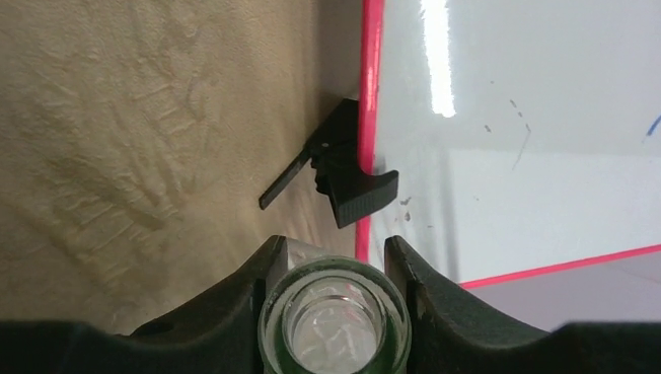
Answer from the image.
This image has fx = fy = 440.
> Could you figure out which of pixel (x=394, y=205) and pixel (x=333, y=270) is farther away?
Of pixel (x=394, y=205) and pixel (x=333, y=270), the more distant from the viewpoint is pixel (x=394, y=205).
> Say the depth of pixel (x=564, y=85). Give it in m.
Looking through the camera, pixel (x=564, y=85) is about 0.17m away.
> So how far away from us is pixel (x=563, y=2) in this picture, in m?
Pixel (x=563, y=2) sits 0.15m from the camera.
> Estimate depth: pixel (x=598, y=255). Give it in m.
The distance between the lens and pixel (x=598, y=255) is 0.26m.
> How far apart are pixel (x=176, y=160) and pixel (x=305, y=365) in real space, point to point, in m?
Pixel (x=176, y=160) and pixel (x=305, y=365) are 0.07m apart.
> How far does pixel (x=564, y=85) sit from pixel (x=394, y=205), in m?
The real-world distance between pixel (x=394, y=205) and pixel (x=564, y=85) is approximately 0.08m.
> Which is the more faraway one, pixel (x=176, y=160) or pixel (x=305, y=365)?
Comparing pixel (x=305, y=365) and pixel (x=176, y=160), the more distant object is pixel (x=176, y=160).
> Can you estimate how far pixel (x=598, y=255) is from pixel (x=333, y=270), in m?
The distance separating pixel (x=333, y=270) and pixel (x=598, y=255) is roughly 0.23m.
